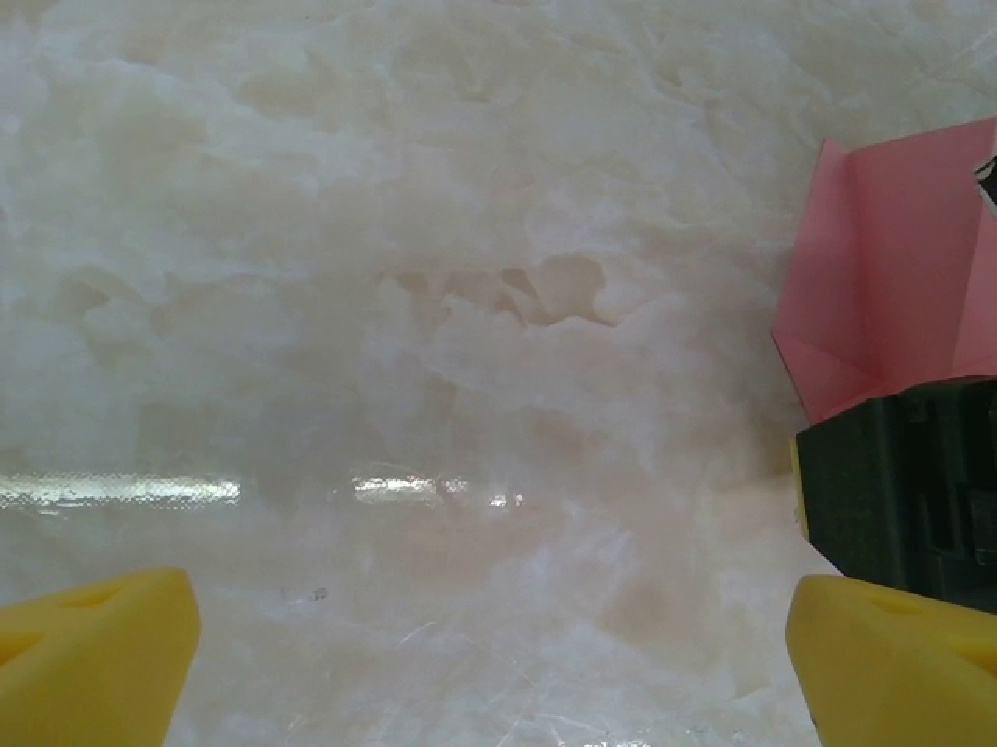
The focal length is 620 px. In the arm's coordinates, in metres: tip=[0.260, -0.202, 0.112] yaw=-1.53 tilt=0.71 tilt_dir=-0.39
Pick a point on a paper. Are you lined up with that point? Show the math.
Paper: pixel (888, 304)
Where the gripper would land if lowered straight down: (379, 546)
Offset right in the image ≈ 0.200 m
Offset up in the image ≈ 0.093 m
Image right, in the arm's axes = (cos(yaw), sin(yaw)) = (cos(-1.53), sin(-1.53)) = (0.041, -0.999)
Image up, in the arm's axes = (-sin(yaw), cos(yaw)) = (0.999, 0.041)
Move = offset right · image right + offset up · image up = 0.200 · (0.041, -0.999) + 0.093 · (0.999, 0.041) = (0.101, -0.196) m
New position = tip + move = (0.260, -0.202) + (0.101, -0.196) = (0.361, -0.398) m
Distance to move = √(0.101² + (-0.196)²) = 0.220 m
Lined up (within 0.02 m)? 0.220 ≥ 0.02, so no
